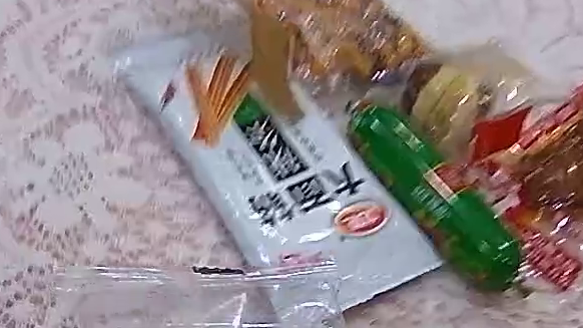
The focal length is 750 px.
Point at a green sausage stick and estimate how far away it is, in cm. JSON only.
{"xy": [472, 239], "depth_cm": 24.6}
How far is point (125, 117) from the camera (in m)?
0.282
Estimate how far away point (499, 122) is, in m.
0.263
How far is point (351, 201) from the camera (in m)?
0.260
